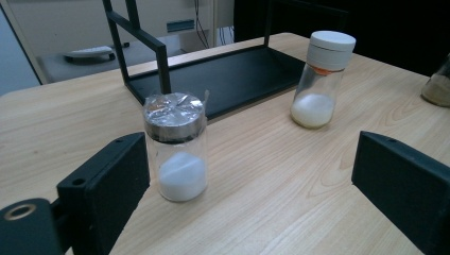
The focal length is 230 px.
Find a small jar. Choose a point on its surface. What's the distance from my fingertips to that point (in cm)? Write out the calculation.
Where the fingertips would meet: pixel (246, 141), depth ≈ 11.2 cm
Small jar: pixel (174, 111), depth ≈ 20.2 cm
Forward = object depth - fingertip depth = 20.2 - 11.2 = 9.0 cm
Right of the fingertips ≈ -5.4 cm
Down from the fingertips ≈ -2.1 cm
Total distance = sqrt(forward^2 + right^2 + down^2) = sqrt(9.0^2 + (-5.4)^2 + (-2.1)^2) = 10.7 cm
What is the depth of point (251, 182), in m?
0.28
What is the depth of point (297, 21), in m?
1.17
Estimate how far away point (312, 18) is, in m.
1.07
